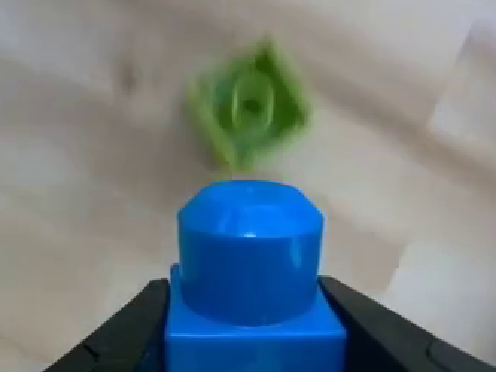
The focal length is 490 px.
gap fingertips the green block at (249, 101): 7.3 centimeters
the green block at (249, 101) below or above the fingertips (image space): above
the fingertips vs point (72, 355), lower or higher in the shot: higher
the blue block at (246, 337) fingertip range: 2.9 centimeters
